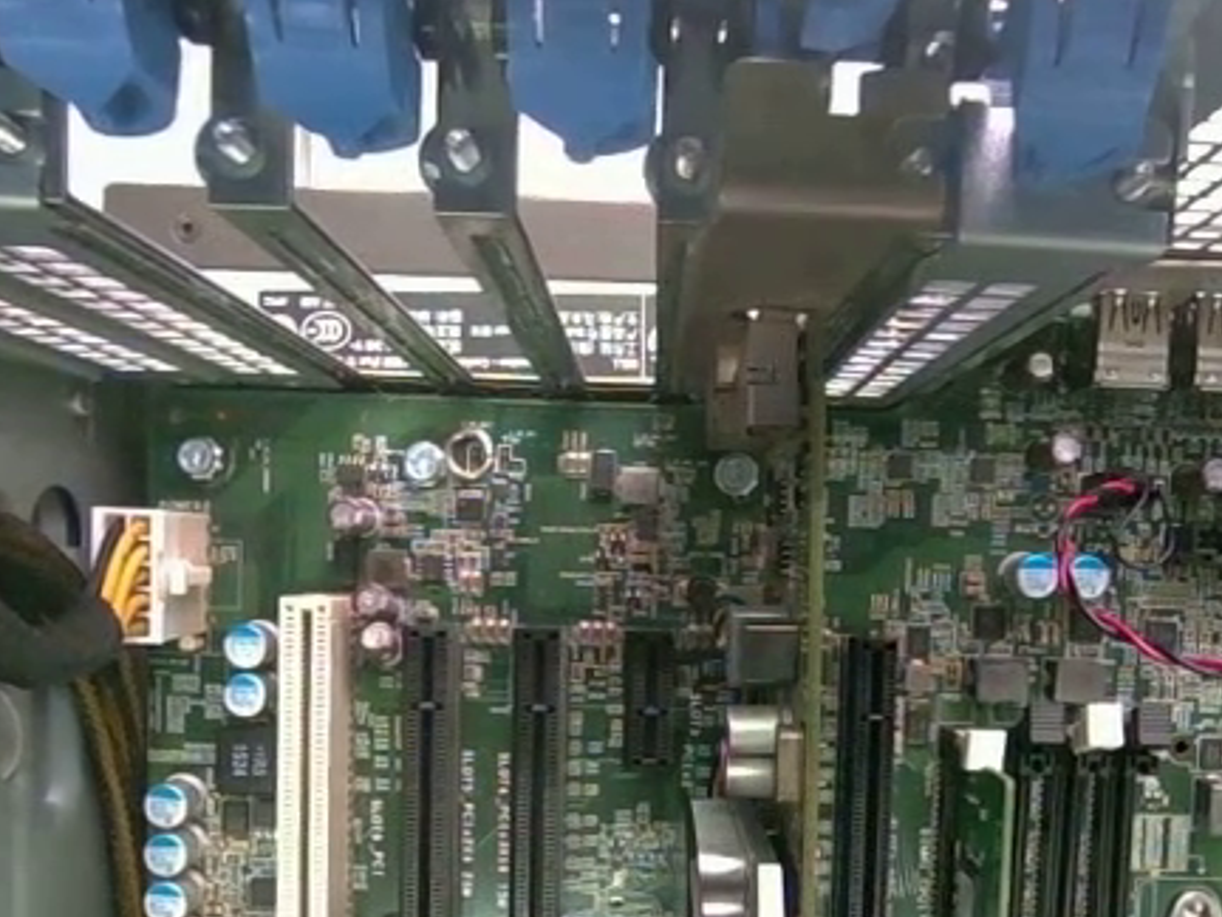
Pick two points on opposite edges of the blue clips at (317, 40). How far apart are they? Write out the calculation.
True size ≈ 1.2 cm
Opposite edges: (254, 49), (411, 29)
Apparent size = √((411 − 254)² + (49 − 29)²) = 158 px
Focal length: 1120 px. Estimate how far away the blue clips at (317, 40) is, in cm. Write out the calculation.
Distance from the camera = focal length × true size ÷ apparent size = 1120 × 1.2 ÷ 158 = 8.5 cm
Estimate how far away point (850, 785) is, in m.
0.211
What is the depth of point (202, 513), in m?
0.207
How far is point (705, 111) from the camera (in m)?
0.098
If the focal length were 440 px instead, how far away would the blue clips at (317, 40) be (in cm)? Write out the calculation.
Distance from the camera = focal length × true size ÷ apparent size = 440 × 1.2 ÷ 158 = 3.3 cm
